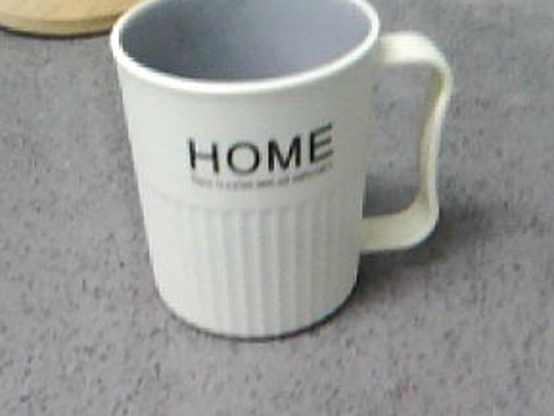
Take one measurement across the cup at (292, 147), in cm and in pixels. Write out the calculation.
Physical span ≈ 10.3 cm
Opposite edges: (137, 176), (442, 120)
Span in the image = √((442 - 137)² + (176 - 120)²) = 310 px
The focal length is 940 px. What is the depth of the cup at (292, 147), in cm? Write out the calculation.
Distance = focal length × physical span / span in the image = 940 × 10.3 / 310 = 31.2 cm
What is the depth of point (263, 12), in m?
0.320
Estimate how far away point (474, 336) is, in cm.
32.3
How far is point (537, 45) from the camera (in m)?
0.487
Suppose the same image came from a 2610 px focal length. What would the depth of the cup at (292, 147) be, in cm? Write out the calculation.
Distance = focal length × physical span / span in the image = 2610 × 10.3 / 310 = 86.7 cm
